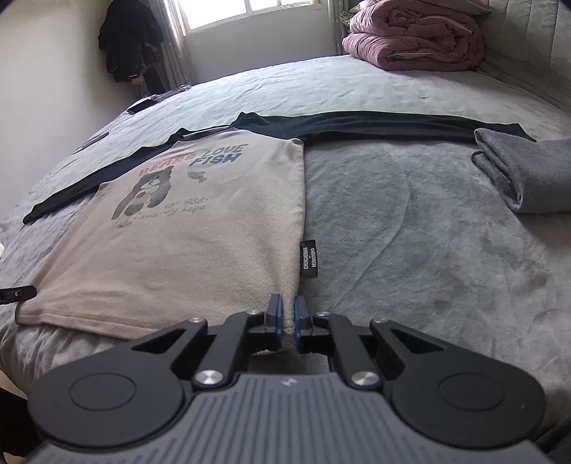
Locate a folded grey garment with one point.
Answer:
(527,175)

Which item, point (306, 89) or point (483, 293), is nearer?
point (483, 293)

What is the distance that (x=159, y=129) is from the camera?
679 mm

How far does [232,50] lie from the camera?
2070 millimetres

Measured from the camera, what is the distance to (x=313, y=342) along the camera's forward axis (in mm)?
96

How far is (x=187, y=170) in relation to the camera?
0.378 m

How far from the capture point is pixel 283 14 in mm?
1834

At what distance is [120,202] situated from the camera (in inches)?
14.14

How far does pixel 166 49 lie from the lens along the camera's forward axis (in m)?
1.912

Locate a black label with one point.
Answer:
(308,258)

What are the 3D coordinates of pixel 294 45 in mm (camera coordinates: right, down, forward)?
(75, -1807, 2022)

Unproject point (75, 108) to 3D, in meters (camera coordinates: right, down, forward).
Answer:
(-1.750, -1.071, 1.475)

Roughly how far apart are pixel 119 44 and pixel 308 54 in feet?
5.946

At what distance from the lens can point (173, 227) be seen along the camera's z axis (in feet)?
0.902

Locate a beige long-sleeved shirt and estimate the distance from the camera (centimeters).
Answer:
(199, 242), 24.8 centimeters

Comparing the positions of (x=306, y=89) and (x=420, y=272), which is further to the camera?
(x=306, y=89)

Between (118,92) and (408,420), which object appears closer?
(408,420)

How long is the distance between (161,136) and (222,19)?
2.331 meters

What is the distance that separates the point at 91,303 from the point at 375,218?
0.951 ft

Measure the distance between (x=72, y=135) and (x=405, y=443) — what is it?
2430 millimetres
